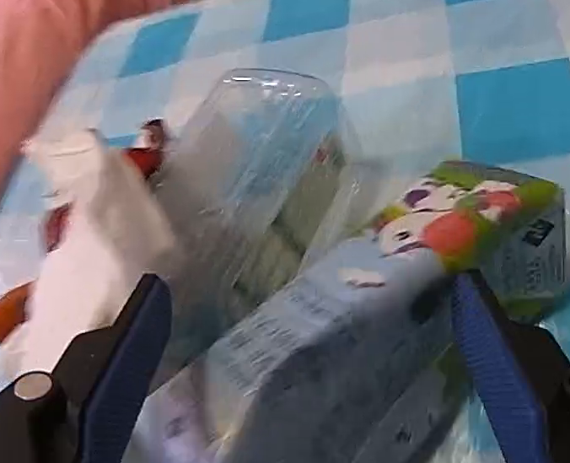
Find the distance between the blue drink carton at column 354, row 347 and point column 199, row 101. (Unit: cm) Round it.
Approximately 21 cm.
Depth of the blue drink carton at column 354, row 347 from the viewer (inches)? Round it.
Approximately 5 in.
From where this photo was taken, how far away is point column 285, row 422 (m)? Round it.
Approximately 0.11 m.
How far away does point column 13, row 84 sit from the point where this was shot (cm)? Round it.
Approximately 36 cm.
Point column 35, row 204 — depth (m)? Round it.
Approximately 0.31 m.
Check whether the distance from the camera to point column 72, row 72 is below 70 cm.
Yep.
